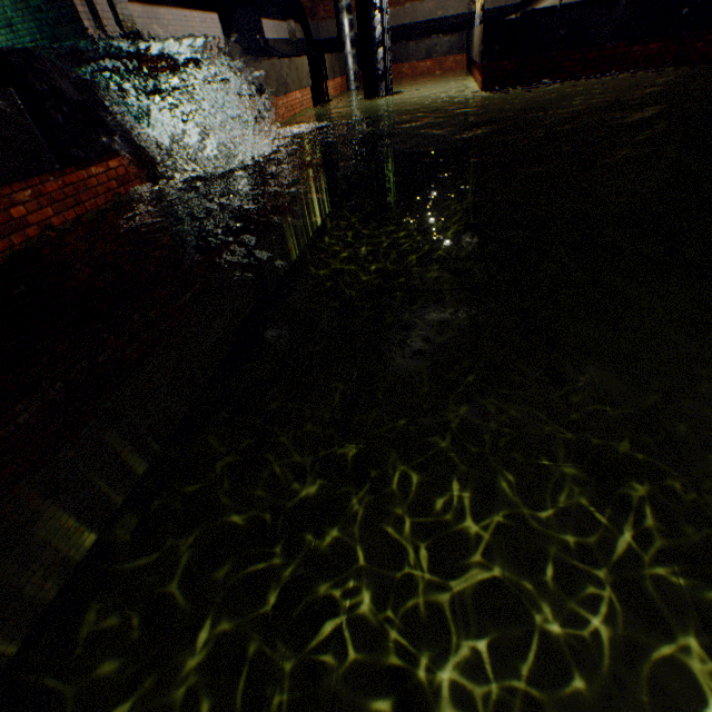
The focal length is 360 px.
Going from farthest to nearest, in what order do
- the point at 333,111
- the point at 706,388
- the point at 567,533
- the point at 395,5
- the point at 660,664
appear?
1. the point at 395,5
2. the point at 333,111
3. the point at 706,388
4. the point at 567,533
5. the point at 660,664

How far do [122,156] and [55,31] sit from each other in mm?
5540

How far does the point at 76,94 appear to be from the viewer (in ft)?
12.7

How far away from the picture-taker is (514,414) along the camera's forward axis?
6277 millimetres

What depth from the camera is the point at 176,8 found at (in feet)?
27.4

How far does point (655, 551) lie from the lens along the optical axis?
4.38m

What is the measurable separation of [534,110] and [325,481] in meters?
9.55

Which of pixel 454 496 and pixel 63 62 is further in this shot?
pixel 63 62

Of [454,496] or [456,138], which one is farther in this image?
[456,138]

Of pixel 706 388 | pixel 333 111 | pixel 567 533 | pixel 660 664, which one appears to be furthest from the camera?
pixel 333 111

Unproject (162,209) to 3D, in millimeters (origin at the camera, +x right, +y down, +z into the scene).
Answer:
(-2825, -2141, 5211)

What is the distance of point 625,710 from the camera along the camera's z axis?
3467 mm

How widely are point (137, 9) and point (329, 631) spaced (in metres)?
11.6

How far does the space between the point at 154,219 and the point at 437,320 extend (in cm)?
617

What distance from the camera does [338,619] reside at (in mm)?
4215

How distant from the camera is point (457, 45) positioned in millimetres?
15297

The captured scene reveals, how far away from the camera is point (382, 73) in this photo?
10180 mm

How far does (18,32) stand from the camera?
23.7 ft

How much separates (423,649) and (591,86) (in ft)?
36.5

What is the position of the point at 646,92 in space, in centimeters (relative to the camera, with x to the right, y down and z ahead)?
(644, -583, 789)

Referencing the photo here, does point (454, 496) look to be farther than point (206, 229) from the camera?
No

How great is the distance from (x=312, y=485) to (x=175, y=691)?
2.59m

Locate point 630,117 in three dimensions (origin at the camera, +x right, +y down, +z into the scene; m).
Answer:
(6.32, -5.50, 8.20)
